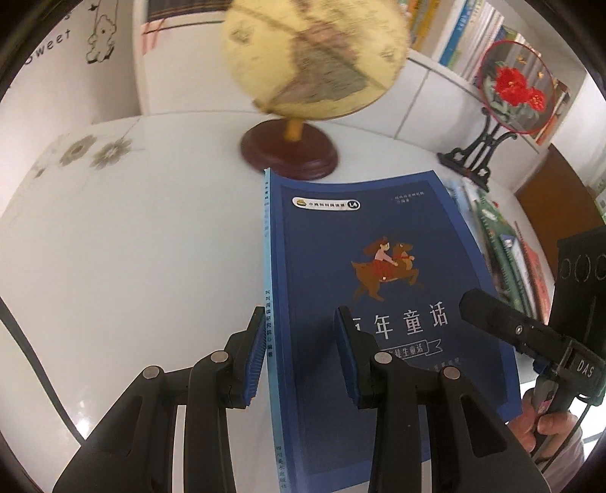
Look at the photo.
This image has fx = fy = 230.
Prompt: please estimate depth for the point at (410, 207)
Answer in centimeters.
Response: The depth is 17.4 centimeters.

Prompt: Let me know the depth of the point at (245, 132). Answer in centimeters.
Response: It's about 31.1 centimeters away.

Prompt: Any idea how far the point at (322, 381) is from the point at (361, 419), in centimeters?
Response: Looks like 3.1 centimeters.

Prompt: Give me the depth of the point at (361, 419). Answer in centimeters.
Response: About 9.8 centimeters.

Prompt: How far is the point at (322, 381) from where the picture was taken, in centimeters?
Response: Approximately 11.2 centimeters.

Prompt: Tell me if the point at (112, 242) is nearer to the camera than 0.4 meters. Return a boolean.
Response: True

